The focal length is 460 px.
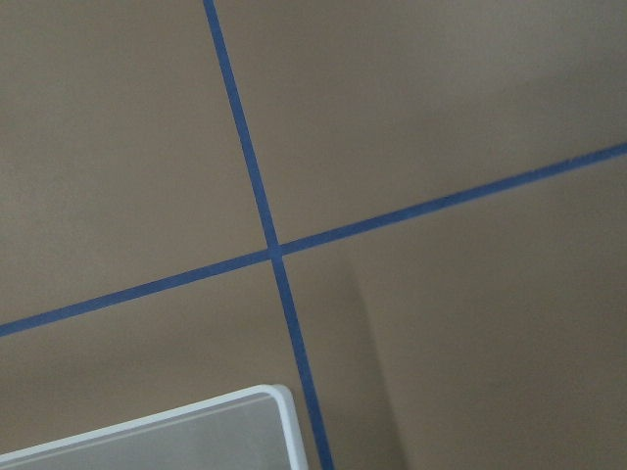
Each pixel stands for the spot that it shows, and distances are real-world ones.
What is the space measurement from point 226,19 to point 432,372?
1.237ft

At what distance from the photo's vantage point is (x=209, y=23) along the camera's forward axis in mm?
444

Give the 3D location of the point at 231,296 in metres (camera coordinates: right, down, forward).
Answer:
(-0.071, 0.050, 0.391)

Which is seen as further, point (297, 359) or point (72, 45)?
point (72, 45)

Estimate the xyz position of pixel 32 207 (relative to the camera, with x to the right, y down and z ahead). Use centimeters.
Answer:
(-25.8, -2.8, 41.8)

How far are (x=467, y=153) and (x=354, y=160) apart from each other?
0.100 meters

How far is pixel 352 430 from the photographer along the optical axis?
1.195 feet

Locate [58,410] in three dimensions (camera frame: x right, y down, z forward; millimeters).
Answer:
(-214, 145, 381)

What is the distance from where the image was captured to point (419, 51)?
425mm

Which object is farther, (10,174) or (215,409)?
(10,174)

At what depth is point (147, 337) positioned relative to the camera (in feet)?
1.275

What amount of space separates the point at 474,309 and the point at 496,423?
8.9 centimetres

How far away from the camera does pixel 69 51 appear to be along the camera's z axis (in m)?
0.447

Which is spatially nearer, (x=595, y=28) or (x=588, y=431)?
(x=588, y=431)

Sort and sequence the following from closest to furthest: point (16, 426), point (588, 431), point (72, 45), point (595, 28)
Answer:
1. point (588, 431)
2. point (16, 426)
3. point (595, 28)
4. point (72, 45)

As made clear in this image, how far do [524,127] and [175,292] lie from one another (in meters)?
0.339

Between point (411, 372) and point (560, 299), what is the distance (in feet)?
0.449

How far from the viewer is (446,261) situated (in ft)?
1.267

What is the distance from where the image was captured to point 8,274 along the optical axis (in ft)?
1.333

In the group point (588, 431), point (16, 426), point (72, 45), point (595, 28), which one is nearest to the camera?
point (588, 431)

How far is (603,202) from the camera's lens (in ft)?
1.271

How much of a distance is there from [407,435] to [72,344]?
0.290m

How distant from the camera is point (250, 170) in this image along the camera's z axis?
1.353 feet
